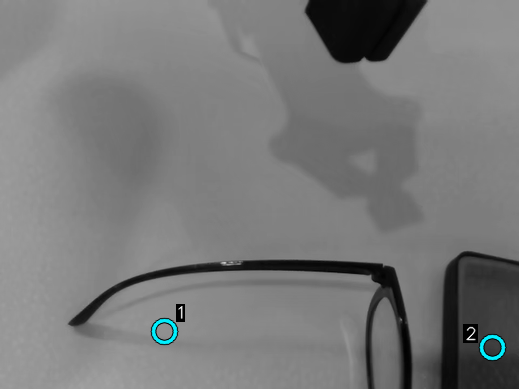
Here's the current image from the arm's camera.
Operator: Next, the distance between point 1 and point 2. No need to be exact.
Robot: around 16 centimeters
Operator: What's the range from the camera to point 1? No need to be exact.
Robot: around 24 centimeters
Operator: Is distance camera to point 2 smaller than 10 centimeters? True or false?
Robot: false
